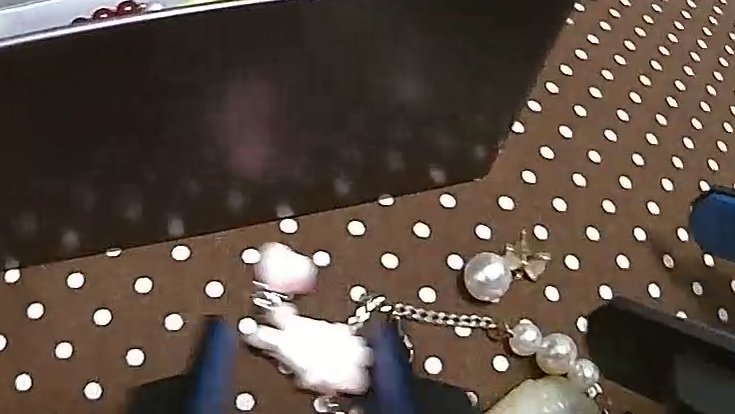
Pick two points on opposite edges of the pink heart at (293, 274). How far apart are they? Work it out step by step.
Real size ~ 1.4 cm
Edge pixels: (258, 261), (316, 283)
Size in the image = sqrt((316 - 258)**2 + (283 - 261)**2) = 62 px
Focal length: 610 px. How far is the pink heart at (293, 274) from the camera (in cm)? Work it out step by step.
Depth = focal length * real size / size in the image = 610 * 1.4 / 62 = 13.8 cm
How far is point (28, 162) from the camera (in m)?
0.105
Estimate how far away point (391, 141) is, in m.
0.133
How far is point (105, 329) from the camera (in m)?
0.129
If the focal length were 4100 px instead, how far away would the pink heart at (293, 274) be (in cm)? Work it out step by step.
Depth = focal length * real size / size in the image = 4100 * 1.4 / 62 = 92.6 cm
